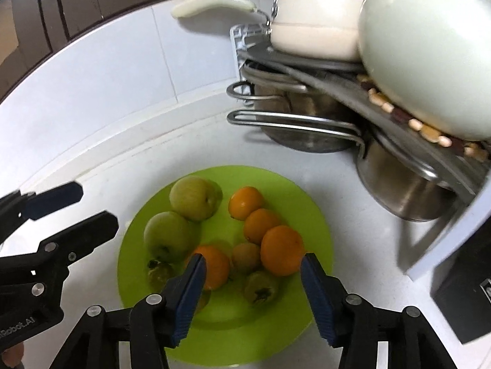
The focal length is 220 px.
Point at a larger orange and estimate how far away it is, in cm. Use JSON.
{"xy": [282, 249], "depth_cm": 16.6}
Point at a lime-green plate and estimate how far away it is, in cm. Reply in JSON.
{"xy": [250, 337], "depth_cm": 14.7}
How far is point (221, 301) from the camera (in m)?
0.177
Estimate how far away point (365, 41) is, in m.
0.113
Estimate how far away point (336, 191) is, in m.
0.251
